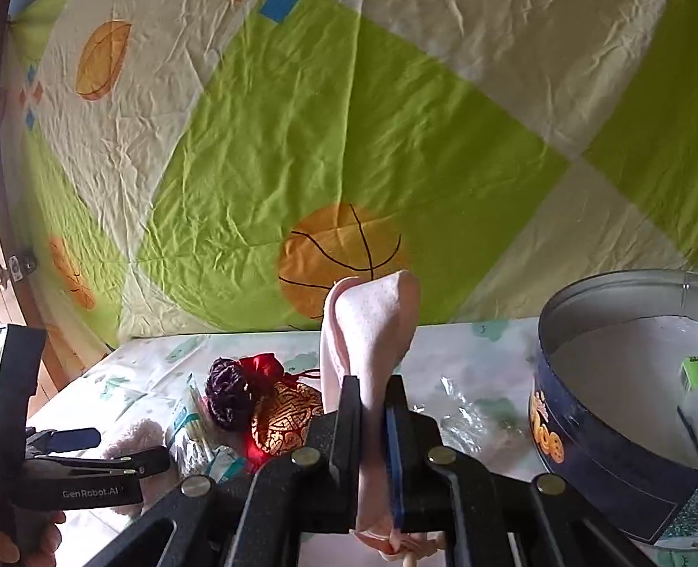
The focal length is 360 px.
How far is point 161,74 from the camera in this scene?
33.1cm

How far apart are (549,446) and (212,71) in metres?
0.453

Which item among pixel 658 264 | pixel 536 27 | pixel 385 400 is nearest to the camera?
pixel 385 400

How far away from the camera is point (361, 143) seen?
0.312 metres

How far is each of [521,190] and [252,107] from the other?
279 millimetres

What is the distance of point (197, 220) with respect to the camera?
1.283 feet

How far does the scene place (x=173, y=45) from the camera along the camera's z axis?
0.313 m

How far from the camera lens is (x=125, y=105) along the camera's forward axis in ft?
1.175

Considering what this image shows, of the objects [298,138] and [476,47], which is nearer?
[476,47]

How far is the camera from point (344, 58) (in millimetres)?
283

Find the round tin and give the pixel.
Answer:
(652, 480)

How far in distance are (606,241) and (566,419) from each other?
25.3 cm

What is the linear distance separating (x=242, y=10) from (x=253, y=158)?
17.4 centimetres

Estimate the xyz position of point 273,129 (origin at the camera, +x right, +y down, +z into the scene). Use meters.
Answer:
(-0.077, -0.154, 0.326)

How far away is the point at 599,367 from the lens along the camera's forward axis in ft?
0.811

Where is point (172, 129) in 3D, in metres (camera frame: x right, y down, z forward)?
(-0.212, -0.183, 0.355)

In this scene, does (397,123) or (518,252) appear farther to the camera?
(518,252)

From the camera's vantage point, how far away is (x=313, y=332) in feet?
1.441

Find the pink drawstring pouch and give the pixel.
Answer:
(370, 336)
